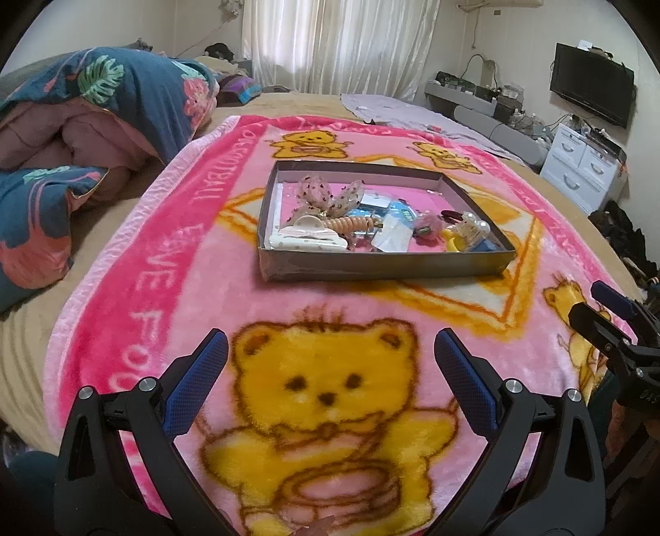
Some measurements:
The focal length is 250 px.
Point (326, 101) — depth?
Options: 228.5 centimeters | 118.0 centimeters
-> 118.0 centimeters
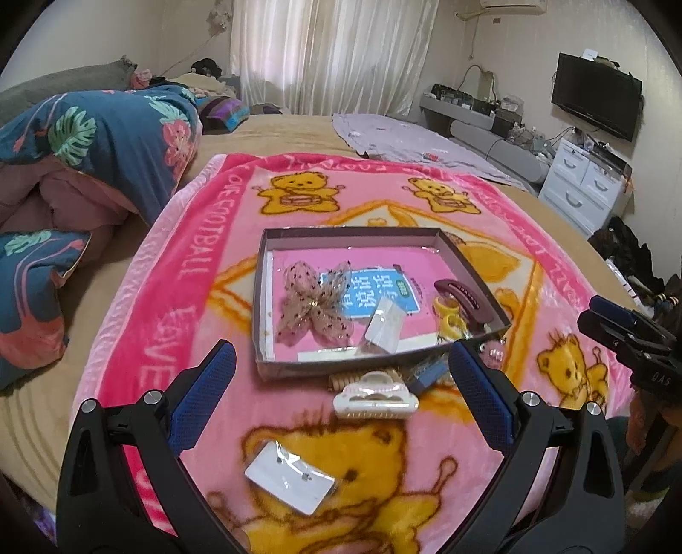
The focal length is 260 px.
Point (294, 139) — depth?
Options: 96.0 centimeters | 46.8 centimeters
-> 96.0 centimeters
